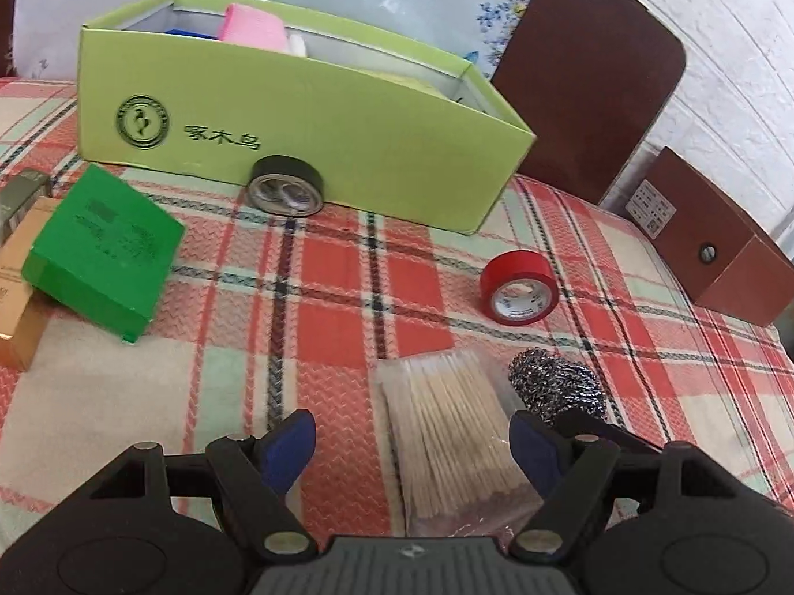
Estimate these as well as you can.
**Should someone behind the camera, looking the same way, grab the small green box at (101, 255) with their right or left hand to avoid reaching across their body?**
Left

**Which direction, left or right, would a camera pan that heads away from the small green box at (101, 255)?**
Right

